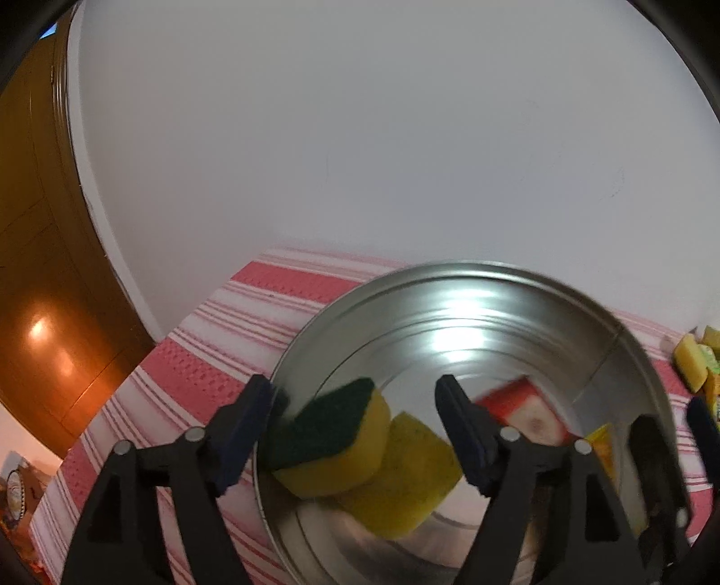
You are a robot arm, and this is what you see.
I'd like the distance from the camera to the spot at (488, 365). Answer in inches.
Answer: 8.1 inches
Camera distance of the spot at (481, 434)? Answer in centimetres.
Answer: 7.0 centimetres
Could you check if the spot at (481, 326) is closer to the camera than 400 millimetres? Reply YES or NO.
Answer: YES
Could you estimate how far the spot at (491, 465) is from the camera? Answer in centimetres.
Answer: 6.1 centimetres
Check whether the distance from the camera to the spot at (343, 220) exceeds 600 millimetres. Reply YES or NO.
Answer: NO
